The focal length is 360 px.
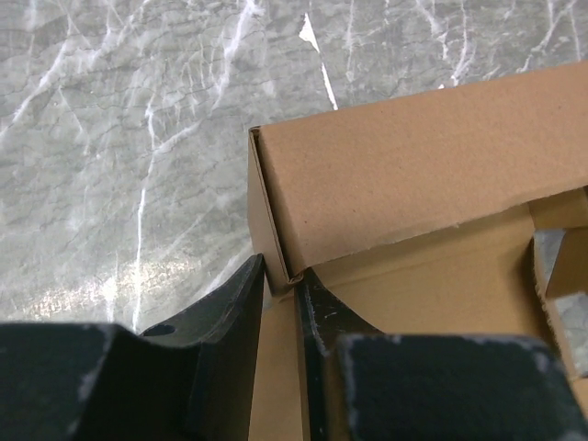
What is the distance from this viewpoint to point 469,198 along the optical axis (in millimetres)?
112

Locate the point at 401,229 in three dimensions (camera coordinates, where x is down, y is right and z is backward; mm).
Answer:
(2, 32, -106)

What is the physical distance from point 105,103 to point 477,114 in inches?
7.22

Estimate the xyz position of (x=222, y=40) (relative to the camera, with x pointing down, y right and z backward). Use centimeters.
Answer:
(-11.0, -4.2, -21.6)

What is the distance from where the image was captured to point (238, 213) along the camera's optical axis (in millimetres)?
198

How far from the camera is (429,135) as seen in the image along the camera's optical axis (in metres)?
0.11

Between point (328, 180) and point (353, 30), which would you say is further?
point (353, 30)

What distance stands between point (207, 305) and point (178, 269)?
3.96 inches

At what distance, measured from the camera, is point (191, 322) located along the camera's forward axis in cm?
8.1

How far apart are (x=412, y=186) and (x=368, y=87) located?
0.468 feet

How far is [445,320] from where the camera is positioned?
20.7 centimetres

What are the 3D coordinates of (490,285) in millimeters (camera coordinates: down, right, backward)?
(38, 119, -215)

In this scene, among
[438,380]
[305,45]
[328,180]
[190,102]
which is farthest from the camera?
[305,45]

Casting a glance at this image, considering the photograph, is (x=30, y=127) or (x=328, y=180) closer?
(x=328, y=180)

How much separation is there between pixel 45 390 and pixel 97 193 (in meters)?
0.18

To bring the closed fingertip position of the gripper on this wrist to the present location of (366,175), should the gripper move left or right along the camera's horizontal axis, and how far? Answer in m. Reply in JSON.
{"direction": "right", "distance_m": 0.028}

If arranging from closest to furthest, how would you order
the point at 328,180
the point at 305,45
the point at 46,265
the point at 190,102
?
the point at 328,180 → the point at 46,265 → the point at 190,102 → the point at 305,45

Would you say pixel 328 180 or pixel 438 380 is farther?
pixel 328 180

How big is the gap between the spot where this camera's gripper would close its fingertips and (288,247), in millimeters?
41

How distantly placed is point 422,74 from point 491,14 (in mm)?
85

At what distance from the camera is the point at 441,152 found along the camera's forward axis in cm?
11.3

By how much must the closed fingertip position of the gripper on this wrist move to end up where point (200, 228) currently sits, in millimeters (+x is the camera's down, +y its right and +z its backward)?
(-15, -43, -43)

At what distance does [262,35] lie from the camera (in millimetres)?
222

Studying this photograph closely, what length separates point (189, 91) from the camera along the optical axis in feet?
0.68

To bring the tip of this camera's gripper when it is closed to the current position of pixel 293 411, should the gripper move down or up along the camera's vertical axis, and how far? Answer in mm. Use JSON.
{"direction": "down", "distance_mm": 79}

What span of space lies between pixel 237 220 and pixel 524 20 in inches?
10.37

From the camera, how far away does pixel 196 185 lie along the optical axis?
19.7 cm
